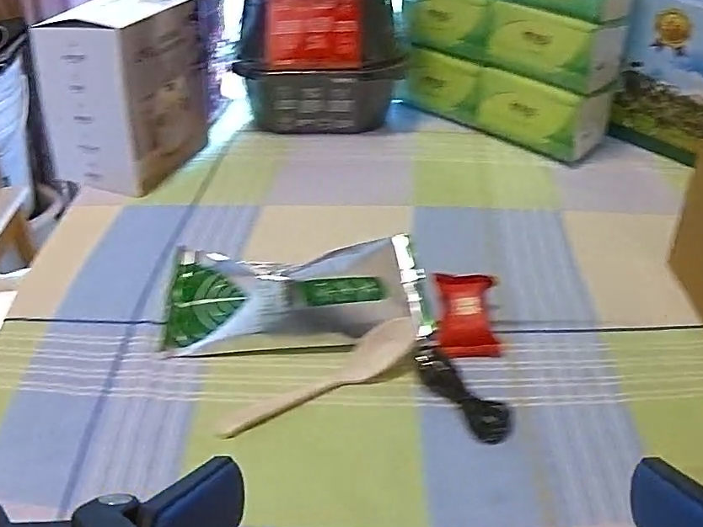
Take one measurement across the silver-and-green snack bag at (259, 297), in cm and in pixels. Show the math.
True size ≈ 18.8 cm
Opposite edges: (167, 303), (421, 287)
Apparent size = √((421 - 167)² + (303 - 287)²) = 255 px
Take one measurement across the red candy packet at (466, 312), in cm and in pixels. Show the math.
True size ≈ 6.2 cm
Opposite edges: (465, 275), (469, 356)
Apparent size = √((469 - 465)² + (356 - 275)²) = 81 px
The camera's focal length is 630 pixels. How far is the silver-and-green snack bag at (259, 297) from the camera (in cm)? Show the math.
Depth = focal length · true size / apparent size = 630 · 18.8 / 255 = 46.4 cm
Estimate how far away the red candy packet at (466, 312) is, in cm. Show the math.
Depth = focal length · true size / apparent size = 630 · 6.2 / 81 = 48.2 cm
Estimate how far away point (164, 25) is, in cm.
51.9
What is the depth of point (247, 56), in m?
0.627
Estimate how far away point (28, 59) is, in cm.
126.0
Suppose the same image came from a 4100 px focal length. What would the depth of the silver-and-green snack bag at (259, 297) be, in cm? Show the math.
Depth = focal length · true size / apparent size = 4100 · 18.8 / 255 = 302.3 cm
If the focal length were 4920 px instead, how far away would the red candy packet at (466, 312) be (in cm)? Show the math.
Depth = focal length · true size / apparent size = 4920 · 6.2 / 81 = 376.6 cm
